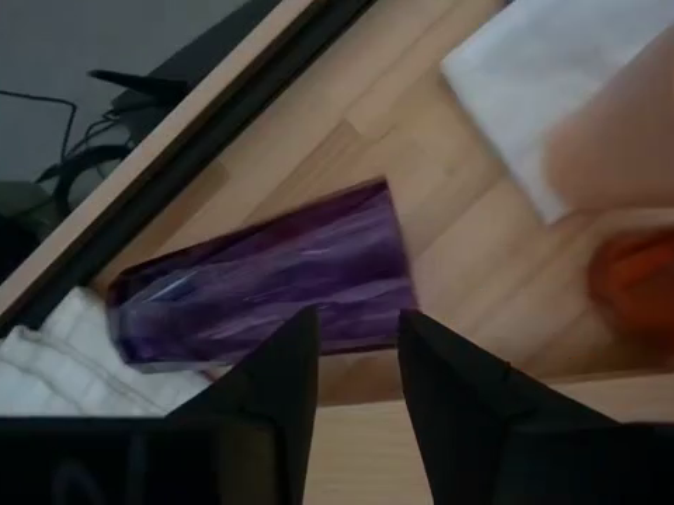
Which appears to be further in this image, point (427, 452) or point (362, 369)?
point (362, 369)

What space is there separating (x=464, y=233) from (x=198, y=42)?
52.4cm

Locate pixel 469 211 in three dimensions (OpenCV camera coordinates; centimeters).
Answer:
(7.9, -2.5, 27.4)

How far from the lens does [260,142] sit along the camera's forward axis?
0.920ft

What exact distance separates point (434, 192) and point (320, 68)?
10.2 cm

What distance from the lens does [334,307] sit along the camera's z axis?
0.211 metres

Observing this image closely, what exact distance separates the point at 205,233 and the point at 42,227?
3.002ft

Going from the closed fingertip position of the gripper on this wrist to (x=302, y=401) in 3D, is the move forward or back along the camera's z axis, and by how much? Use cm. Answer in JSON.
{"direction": "back", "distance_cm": 3.6}

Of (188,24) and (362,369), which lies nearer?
(362,369)

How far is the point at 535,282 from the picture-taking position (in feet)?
0.896

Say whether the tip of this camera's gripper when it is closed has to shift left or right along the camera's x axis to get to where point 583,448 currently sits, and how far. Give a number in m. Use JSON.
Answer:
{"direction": "right", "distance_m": 0.017}

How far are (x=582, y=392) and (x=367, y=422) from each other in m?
0.112

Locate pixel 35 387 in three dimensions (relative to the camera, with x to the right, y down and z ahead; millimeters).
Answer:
(-186, 84, 273)

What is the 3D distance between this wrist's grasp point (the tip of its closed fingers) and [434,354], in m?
0.030

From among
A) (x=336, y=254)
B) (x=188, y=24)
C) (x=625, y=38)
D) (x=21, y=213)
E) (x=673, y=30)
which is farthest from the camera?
(x=188, y=24)

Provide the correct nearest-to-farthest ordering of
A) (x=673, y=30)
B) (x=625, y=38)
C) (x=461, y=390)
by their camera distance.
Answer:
(x=461, y=390), (x=673, y=30), (x=625, y=38)

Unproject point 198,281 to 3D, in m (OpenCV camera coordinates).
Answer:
(-0.069, 0.014, 0.224)

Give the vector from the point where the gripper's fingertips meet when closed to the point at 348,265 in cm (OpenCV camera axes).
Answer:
(-0.2, -1.4, 9.7)

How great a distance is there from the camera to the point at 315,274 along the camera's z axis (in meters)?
0.210

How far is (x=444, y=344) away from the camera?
0.277 ft

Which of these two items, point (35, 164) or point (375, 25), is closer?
point (375, 25)

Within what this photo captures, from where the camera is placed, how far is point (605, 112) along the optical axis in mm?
186

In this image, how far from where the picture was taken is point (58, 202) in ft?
3.370

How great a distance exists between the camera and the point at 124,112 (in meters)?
0.655

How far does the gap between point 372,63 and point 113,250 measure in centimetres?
19.9

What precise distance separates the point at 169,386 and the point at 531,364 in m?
0.225

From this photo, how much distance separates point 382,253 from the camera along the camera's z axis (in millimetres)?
204
